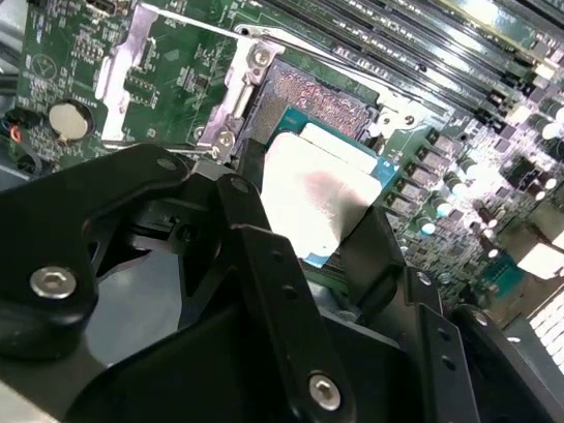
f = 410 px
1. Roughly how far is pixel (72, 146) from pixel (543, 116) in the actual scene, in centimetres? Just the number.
25
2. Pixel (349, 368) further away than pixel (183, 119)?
Nope
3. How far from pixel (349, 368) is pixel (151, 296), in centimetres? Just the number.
15
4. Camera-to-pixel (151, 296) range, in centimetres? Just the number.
21
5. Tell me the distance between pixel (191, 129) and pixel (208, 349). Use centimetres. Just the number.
17
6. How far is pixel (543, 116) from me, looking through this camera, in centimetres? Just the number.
21
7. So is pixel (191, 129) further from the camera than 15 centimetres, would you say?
Yep
